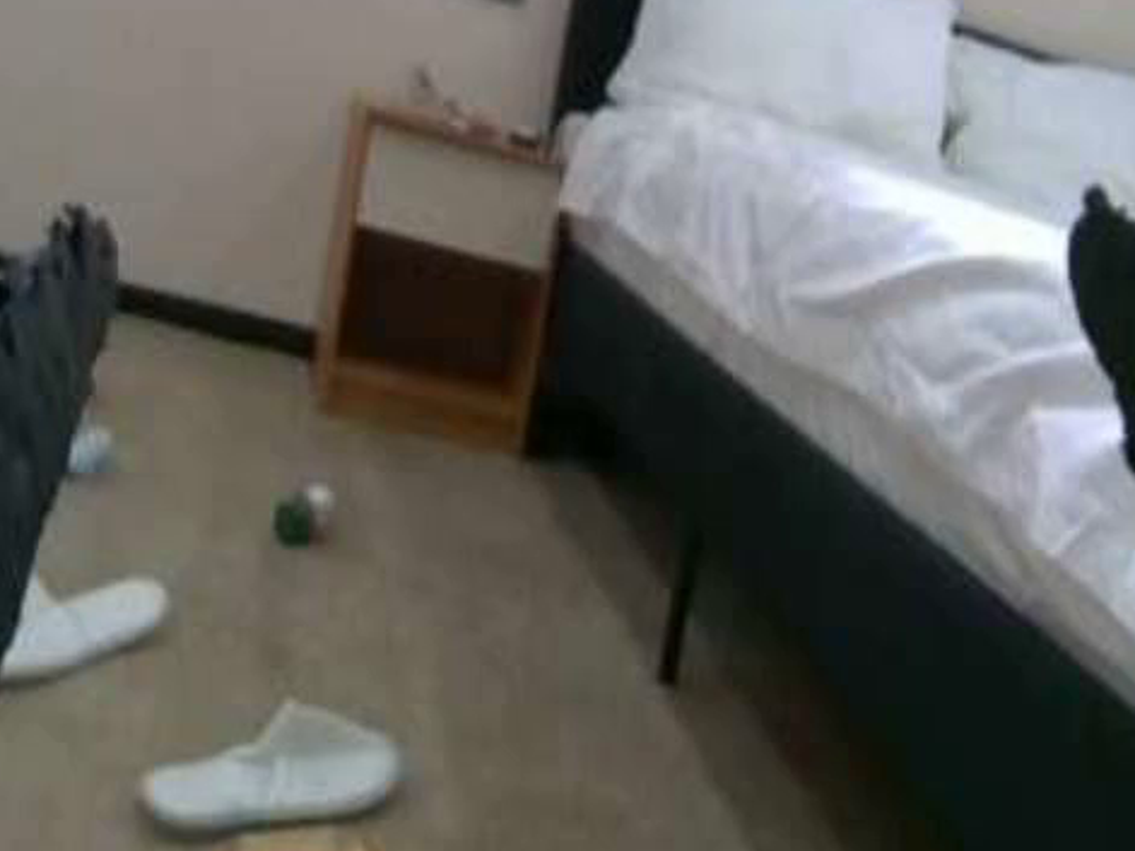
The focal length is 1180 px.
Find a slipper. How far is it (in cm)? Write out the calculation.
Location: (312, 770)
Opposite edges: (143, 778), (395, 752)
Apparent size = √((395 - 143)² + (778 - 752)²) = 253 px
Physical size ≈ 24.6 cm
Depth = focal length · physical size / apparent size = 1180 · 24.6 / 253 = 114.7 cm
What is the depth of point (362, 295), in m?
2.24
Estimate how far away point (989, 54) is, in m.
2.61
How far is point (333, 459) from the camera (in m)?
1.98
